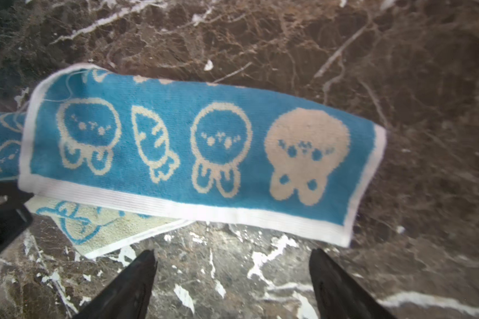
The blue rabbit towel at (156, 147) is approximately 10.2 centimetres in width.
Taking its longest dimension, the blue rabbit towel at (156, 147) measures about 25.4 centimetres.
